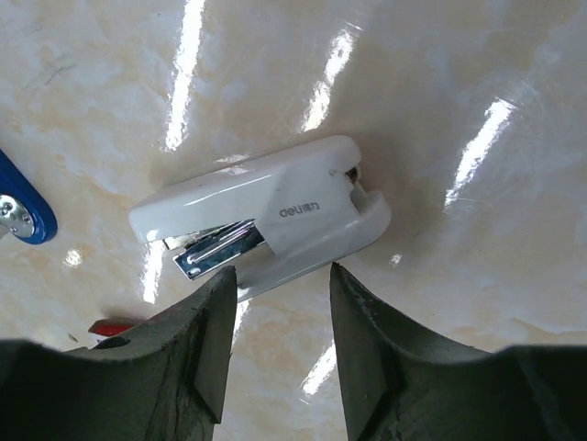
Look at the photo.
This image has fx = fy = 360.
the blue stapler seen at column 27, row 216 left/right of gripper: left
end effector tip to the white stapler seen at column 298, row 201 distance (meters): 0.037
